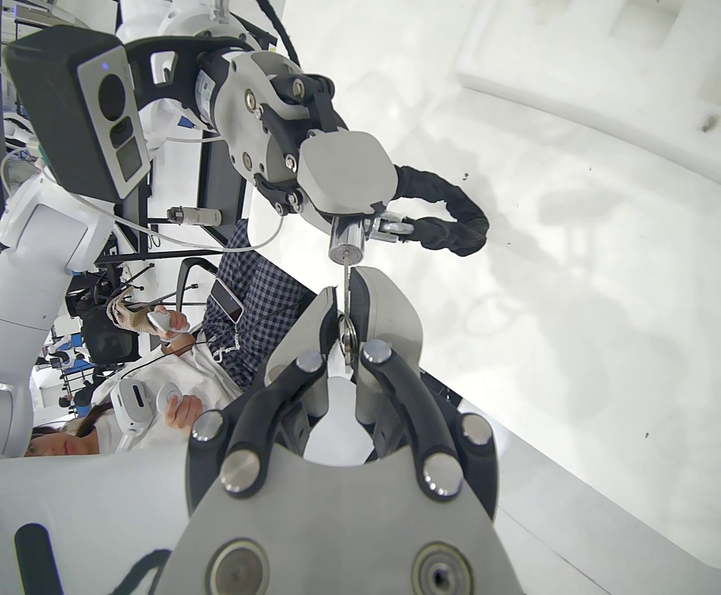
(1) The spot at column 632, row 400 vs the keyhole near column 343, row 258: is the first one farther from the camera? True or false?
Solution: True
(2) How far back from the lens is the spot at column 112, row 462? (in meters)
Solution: Roughly 0.249 m from the viewpoint.
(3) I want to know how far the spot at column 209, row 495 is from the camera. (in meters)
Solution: Depth: 0.054 m.
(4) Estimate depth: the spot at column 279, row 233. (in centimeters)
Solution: Somewhere near 61.3 cm.
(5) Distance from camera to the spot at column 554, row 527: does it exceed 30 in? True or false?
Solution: True
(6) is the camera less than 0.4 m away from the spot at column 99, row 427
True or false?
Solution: False
